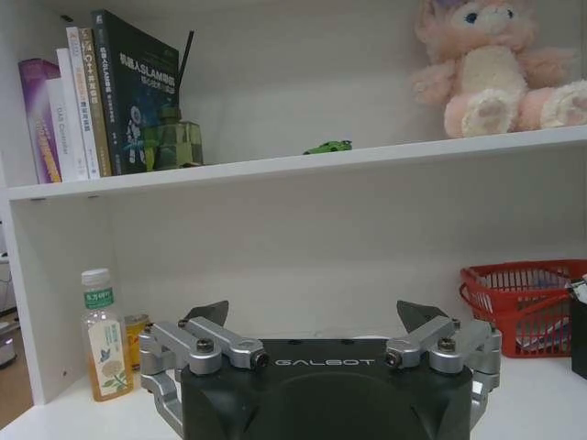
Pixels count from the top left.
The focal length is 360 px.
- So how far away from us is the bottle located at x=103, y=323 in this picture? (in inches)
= 22
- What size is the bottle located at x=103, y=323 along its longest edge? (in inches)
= 8
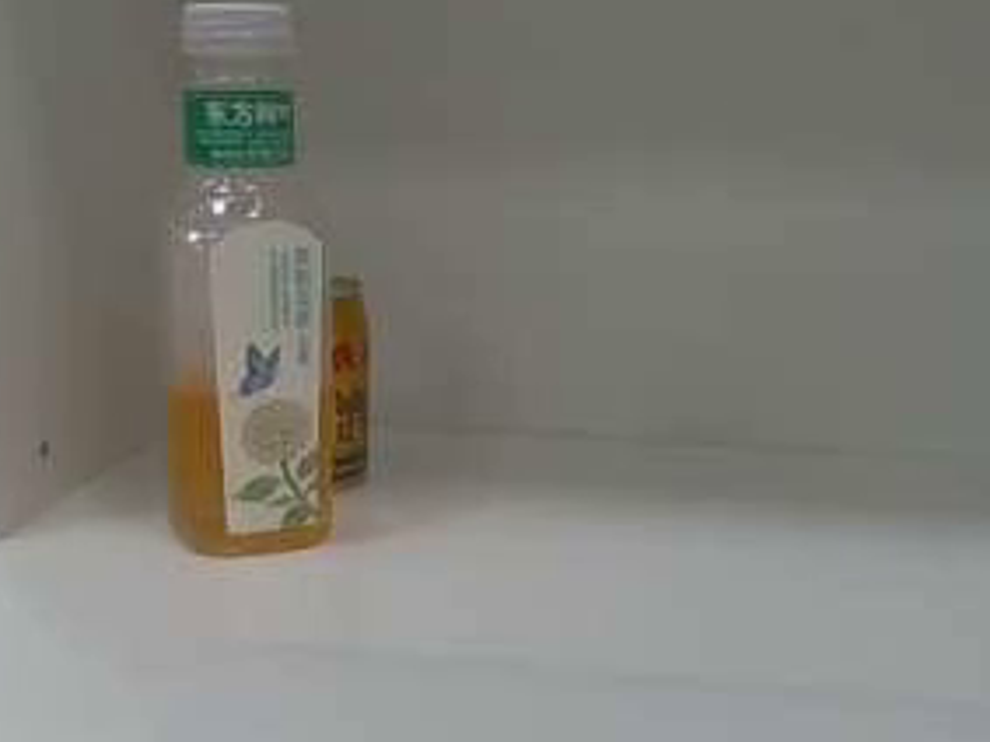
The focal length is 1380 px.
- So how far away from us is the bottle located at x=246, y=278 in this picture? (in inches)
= 20
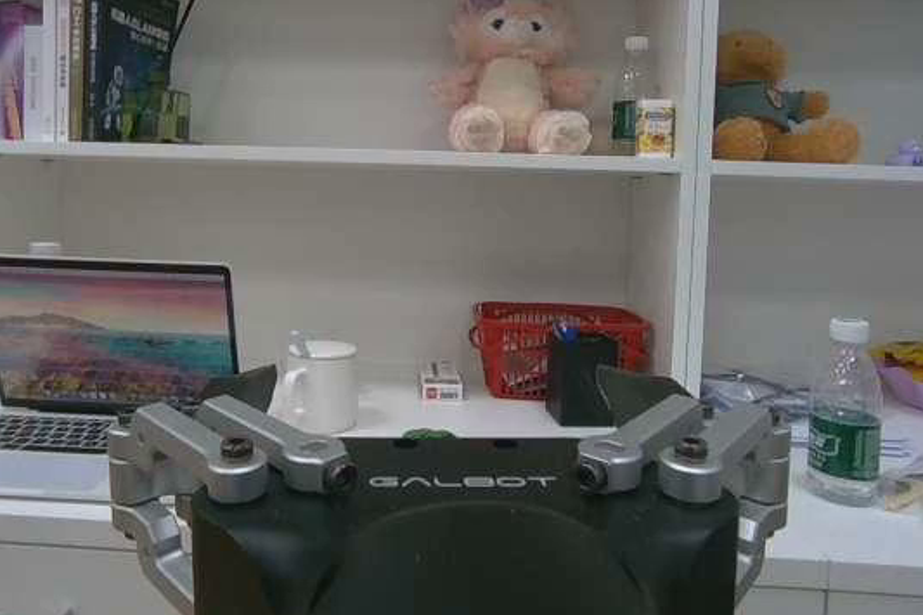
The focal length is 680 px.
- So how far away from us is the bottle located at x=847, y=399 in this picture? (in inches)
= 26
